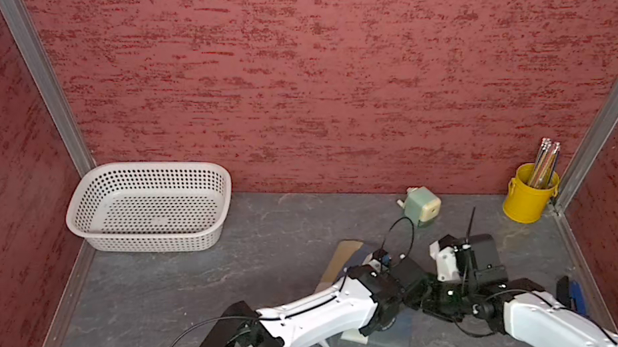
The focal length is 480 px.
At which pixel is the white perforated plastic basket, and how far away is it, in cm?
(174, 204), 121.1 cm
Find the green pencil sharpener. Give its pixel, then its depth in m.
(420, 206), 1.126 m
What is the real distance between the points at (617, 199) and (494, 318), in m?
0.60
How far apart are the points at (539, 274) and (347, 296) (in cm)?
64.3
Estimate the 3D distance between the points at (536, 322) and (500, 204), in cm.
68.6
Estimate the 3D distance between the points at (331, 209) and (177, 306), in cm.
44.3
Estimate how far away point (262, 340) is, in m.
0.58
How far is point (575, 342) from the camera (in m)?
0.54
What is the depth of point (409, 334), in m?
0.98
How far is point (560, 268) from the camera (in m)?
1.11
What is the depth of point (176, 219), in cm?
117.7
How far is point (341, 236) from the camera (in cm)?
115.8
